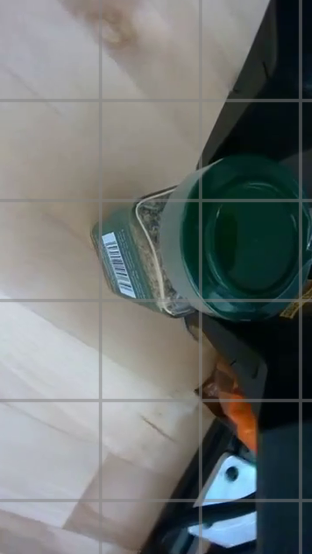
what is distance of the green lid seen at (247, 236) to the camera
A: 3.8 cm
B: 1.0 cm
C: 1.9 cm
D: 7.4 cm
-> D
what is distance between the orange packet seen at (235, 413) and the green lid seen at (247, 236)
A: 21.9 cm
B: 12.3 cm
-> B
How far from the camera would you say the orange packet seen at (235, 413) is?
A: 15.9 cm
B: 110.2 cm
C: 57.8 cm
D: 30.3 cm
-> A
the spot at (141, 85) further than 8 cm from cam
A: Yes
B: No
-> A
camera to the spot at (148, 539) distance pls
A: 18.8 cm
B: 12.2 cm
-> A
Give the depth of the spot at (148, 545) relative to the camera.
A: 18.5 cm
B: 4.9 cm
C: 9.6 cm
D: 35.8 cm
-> A
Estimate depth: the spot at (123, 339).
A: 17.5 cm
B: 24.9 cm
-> A
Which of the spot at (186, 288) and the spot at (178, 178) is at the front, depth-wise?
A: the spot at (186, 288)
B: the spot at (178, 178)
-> A
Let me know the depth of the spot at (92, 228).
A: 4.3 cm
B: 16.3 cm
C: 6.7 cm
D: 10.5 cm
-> B
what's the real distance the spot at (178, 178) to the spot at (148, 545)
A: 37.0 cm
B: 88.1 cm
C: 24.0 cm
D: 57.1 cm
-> C
